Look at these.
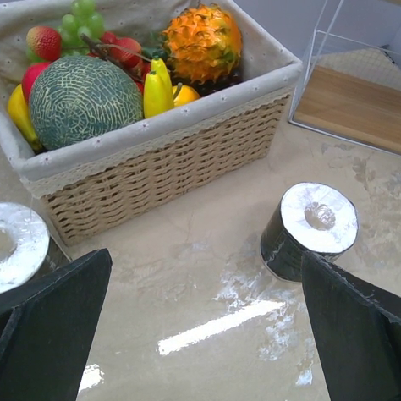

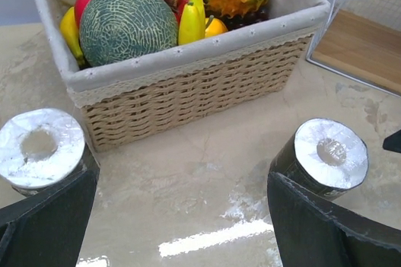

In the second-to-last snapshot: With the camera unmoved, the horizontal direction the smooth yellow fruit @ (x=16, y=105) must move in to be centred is right.
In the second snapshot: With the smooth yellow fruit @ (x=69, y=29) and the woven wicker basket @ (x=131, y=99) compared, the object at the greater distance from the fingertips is the smooth yellow fruit.
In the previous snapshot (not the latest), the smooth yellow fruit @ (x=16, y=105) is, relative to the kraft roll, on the left.
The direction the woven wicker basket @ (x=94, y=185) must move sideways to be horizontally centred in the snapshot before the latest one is right.
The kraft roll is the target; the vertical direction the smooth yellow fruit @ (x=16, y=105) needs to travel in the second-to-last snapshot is down.
